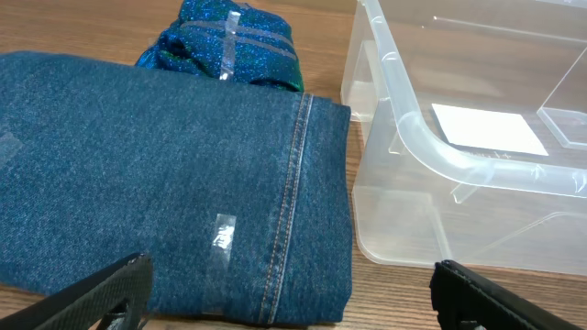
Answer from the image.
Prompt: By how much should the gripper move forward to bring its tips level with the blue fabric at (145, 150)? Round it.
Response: 11cm

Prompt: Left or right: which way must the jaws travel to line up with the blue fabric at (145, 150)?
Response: left

